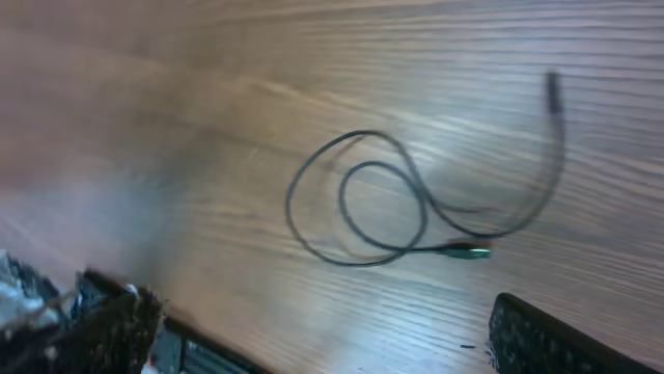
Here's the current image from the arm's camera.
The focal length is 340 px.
Query: what's the real distance the surface at x=219, y=340 to the surface at x=106, y=92
Report lengths in m.
Result: 0.408
Query: Find the depth of the surface at x=204, y=190. Report lengths in m.
Result: 0.457
Query: How far is the surface at x=219, y=340 beyond the surface at x=422, y=67 as seen from the camera, in m?
Result: 0.152
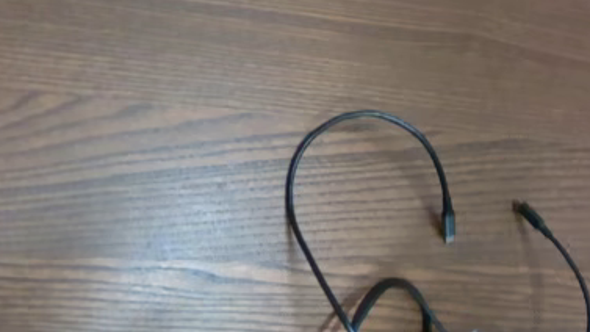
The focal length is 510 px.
Query: what's the real distance the surface at x=474, y=210 to the surface at x=503, y=154
Report lengths in m.
Result: 0.066
Query: Find the depth of the surface at x=330, y=251. Report lengths in m.
Result: 0.409
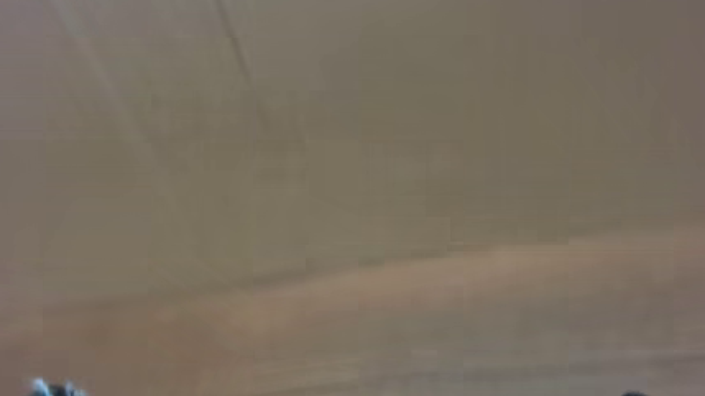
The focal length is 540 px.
Query: what's the real distance the surface at x=429, y=326 to the surface at x=391, y=142
Report lengths in m.
Result: 0.185
Query: Find the depth of the surface at x=391, y=142. Report lengths in m.
Result: 0.533
